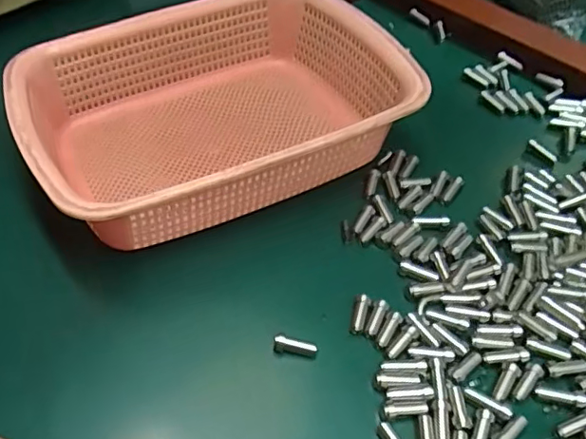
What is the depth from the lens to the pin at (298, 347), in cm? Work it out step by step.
Opposite edges: (273, 343), (317, 351)
Physical span across the view ~ 2.9 cm
Span in pixels = sqrt((317 - 273)**2 + (351 - 343)**2) = 45 px
Focal length ~ 550 px
Distance = focal length * physical span / span in pixels = 550 * 2.9 / 45 = 35.4 cm
